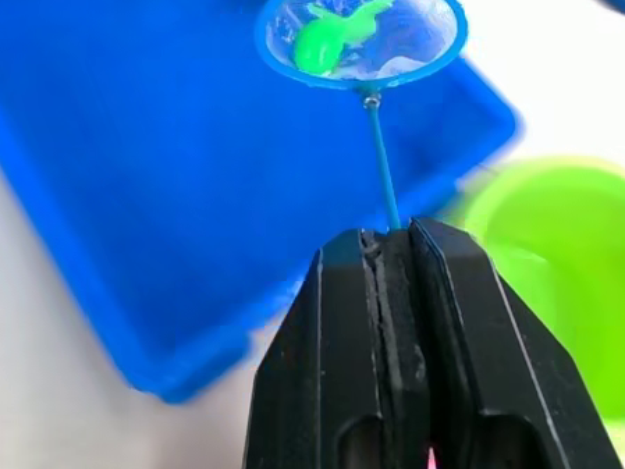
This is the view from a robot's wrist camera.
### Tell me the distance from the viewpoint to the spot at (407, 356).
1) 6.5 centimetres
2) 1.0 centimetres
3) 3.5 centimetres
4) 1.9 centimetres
1

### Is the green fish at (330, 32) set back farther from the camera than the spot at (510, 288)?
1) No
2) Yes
2

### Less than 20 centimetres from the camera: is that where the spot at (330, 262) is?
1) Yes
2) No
1

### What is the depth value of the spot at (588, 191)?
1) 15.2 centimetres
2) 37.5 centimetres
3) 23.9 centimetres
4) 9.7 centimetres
3

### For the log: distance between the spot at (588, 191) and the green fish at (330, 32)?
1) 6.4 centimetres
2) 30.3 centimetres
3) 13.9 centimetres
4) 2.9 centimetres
3

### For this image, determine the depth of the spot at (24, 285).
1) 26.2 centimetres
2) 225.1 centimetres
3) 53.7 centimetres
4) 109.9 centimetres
1

